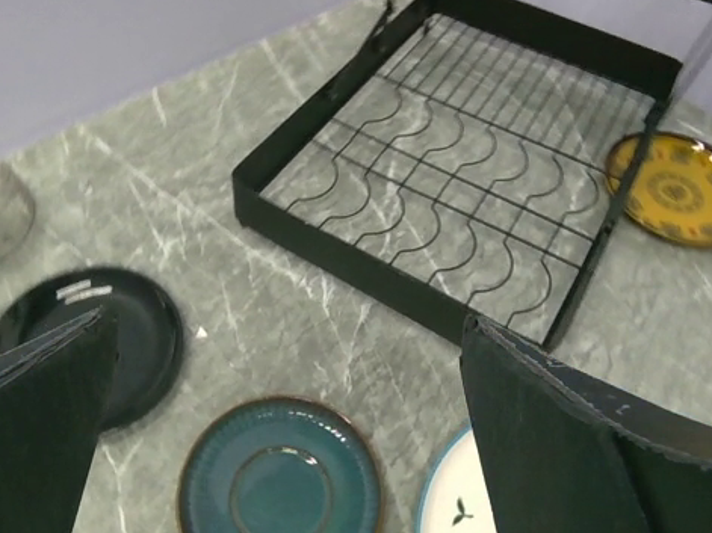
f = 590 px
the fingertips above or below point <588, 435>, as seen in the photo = above
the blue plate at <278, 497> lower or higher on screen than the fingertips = lower
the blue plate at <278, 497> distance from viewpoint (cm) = 40.7
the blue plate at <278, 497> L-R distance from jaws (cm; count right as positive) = -1.8
